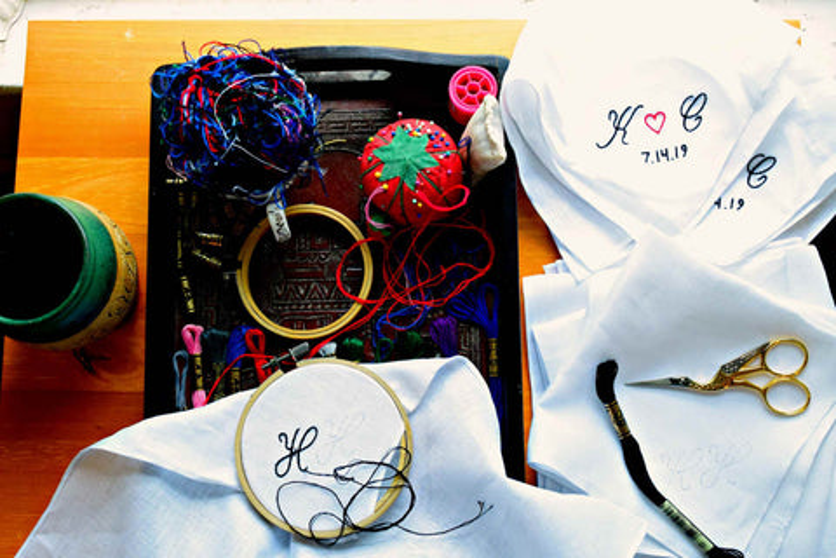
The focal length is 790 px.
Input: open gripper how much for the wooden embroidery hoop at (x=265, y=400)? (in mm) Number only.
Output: 104
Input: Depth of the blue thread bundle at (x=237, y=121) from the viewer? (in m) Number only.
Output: 0.427
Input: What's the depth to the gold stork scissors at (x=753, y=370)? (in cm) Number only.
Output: 47.8
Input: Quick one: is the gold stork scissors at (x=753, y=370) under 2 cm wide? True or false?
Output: false
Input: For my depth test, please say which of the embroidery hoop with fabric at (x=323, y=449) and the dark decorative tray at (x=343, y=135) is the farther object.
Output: dark decorative tray
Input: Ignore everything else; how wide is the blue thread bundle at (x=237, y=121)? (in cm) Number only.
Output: 10.2
